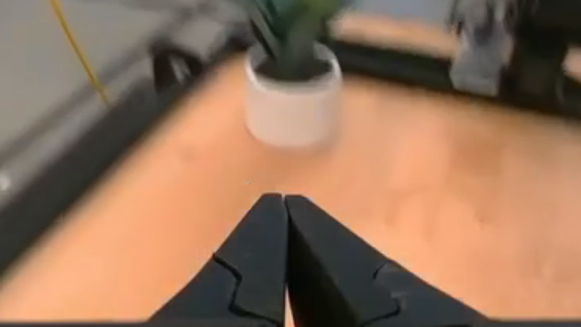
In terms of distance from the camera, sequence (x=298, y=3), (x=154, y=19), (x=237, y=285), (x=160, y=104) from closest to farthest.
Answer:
(x=237, y=285)
(x=298, y=3)
(x=160, y=104)
(x=154, y=19)

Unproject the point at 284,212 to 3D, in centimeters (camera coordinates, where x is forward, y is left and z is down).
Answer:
(9.8, 0.2, 0.9)

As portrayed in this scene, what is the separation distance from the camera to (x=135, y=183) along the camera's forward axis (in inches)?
19.08

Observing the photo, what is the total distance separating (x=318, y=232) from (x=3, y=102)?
8.022ft

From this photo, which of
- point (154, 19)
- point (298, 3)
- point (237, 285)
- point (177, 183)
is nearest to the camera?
point (237, 285)

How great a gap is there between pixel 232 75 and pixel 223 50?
0.045 metres

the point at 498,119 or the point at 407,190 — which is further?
the point at 498,119

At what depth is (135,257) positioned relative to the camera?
1.366 feet

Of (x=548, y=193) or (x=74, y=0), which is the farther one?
(x=74, y=0)

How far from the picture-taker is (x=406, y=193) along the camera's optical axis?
0.487 m

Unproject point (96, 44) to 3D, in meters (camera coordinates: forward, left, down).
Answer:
(2.583, 1.038, -0.634)

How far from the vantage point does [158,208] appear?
0.460m

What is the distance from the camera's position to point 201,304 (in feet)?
0.206

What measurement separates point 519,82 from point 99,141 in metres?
0.464

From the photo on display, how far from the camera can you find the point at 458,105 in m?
0.603

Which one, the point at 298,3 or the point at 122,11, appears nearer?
the point at 298,3

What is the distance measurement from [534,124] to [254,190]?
0.321 m

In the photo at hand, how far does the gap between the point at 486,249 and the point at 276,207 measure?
38.0cm

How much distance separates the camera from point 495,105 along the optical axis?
605mm

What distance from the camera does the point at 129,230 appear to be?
17.27 inches

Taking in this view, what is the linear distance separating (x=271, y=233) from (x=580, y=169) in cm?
51.8

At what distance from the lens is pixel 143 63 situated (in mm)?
2447

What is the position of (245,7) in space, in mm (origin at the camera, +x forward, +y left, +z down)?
(460, 43, -145)
